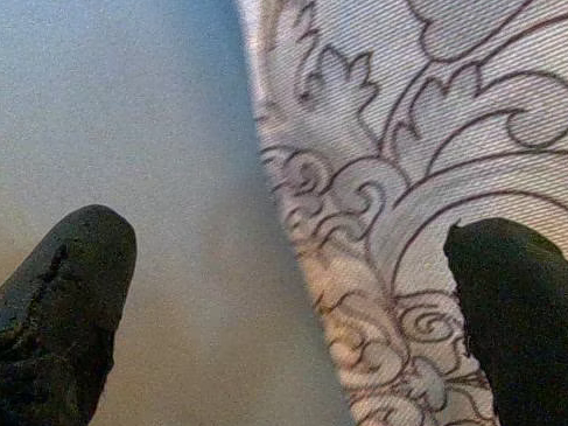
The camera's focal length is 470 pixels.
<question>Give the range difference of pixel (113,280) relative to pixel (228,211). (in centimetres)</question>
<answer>about -31.4 cm</answer>
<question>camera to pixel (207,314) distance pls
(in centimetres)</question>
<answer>about 47.6 cm</answer>
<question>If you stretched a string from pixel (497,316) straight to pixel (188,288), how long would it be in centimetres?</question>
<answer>about 38.8 cm</answer>
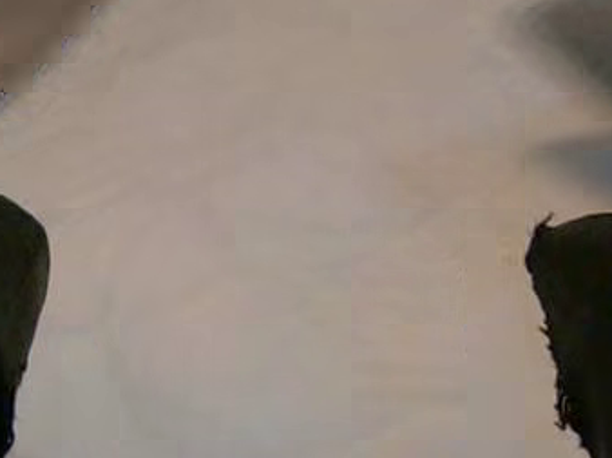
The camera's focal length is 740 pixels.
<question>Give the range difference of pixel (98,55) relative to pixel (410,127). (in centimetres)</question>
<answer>about 23.1 cm</answer>
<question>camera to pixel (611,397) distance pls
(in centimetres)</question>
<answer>about 8.8 cm</answer>
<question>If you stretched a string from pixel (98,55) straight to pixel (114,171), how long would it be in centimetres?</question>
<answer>about 25.4 cm</answer>
